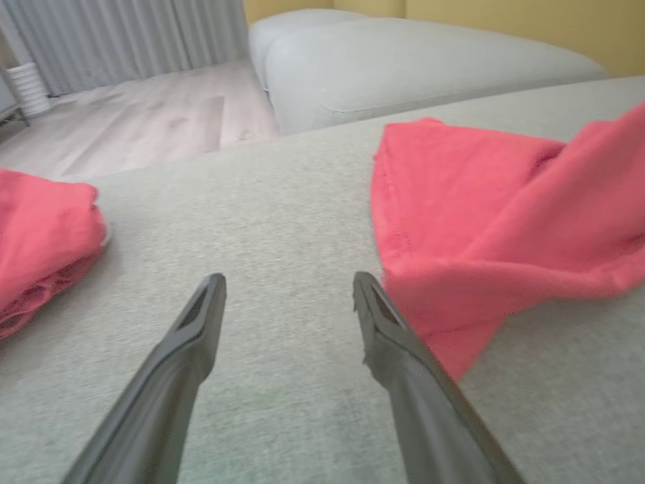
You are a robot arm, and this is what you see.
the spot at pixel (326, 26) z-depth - 1.22 meters
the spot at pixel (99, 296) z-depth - 0.18 meters
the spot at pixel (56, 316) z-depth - 0.17 meters
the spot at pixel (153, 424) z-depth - 0.06 meters
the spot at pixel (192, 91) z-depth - 2.30 meters
